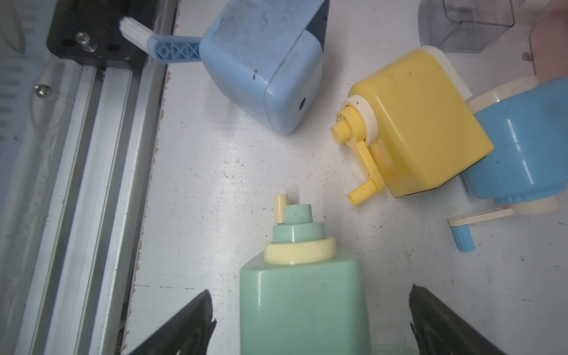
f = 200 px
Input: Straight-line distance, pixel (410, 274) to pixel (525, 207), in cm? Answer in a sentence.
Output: Pixel (525, 207) lies at a distance from pixel (410, 274) of about 8.3 cm.
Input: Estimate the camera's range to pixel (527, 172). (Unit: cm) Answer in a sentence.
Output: Pixel (527, 172) has a depth from the camera of 12.0 cm.
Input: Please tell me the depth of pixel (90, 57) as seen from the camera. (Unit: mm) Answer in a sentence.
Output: From where the picture was taken, pixel (90, 57) is about 161 mm away.
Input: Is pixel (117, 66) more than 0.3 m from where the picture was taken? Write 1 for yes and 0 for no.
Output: 0
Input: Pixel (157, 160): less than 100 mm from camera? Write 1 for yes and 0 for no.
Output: 0
